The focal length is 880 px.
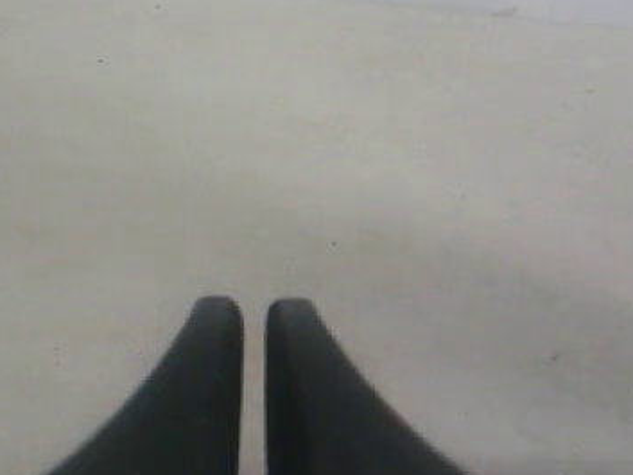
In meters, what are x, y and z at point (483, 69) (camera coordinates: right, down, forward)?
(0.128, -0.129, 0.676)

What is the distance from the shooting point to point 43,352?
0.365 metres

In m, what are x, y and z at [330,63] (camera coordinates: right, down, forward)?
(0.011, -0.126, 0.634)

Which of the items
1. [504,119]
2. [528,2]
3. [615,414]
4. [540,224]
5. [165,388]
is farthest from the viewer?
[528,2]

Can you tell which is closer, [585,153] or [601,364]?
[601,364]

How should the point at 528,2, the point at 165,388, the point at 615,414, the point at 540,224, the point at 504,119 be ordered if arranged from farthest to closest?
1. the point at 528,2
2. the point at 504,119
3. the point at 540,224
4. the point at 615,414
5. the point at 165,388

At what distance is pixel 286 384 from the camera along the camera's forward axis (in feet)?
0.302

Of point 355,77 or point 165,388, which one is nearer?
point 165,388

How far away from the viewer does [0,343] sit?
0.364 metres

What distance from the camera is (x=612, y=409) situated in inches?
16.15

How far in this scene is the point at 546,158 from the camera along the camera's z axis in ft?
1.911

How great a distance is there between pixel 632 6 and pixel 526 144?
285 mm

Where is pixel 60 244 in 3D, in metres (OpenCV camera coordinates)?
(-0.123, 0.004, 0.418)

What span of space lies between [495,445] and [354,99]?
0.935ft

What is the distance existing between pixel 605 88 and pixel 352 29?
19.9 cm

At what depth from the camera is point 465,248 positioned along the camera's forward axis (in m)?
0.484

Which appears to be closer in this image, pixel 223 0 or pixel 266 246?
pixel 266 246

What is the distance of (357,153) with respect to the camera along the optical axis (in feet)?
1.776

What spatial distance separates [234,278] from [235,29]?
0.281 meters

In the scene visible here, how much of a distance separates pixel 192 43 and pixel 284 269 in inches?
9.56

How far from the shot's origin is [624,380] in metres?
0.427

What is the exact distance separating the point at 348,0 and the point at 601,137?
0.239 meters

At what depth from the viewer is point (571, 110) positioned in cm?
64.9
